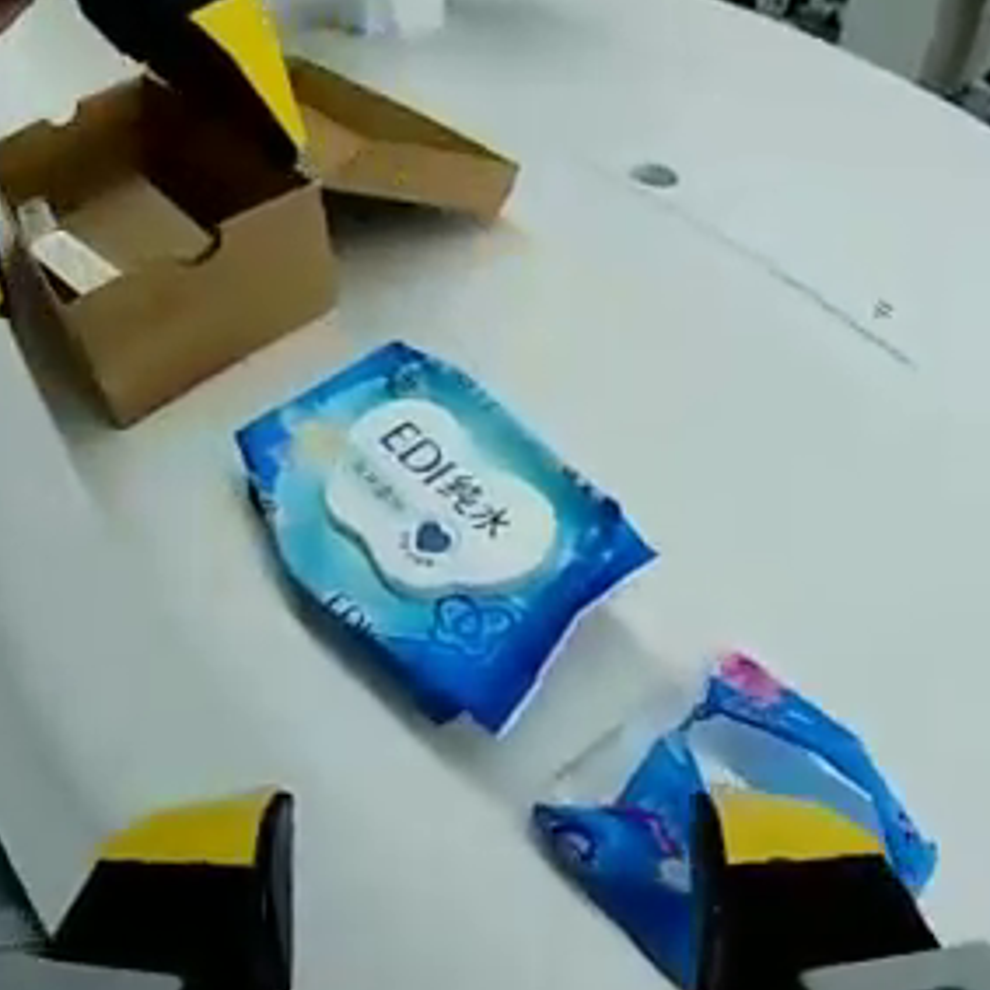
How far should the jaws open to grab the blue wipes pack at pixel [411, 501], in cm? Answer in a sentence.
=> The real-world width of the blue wipes pack at pixel [411, 501] is close to 11.9 centimetres.
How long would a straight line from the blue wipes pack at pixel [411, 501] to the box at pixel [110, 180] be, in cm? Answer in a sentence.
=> Measured point to point, the blue wipes pack at pixel [411, 501] and the box at pixel [110, 180] are 45.6 centimetres apart.
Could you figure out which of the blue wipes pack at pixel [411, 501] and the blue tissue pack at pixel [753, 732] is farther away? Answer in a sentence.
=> Of the pair the blue wipes pack at pixel [411, 501] and the blue tissue pack at pixel [753, 732], the one farther out is the blue wipes pack.
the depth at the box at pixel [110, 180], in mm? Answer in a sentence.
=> In camera coordinates, the box at pixel [110, 180] has a depth of 539 millimetres.
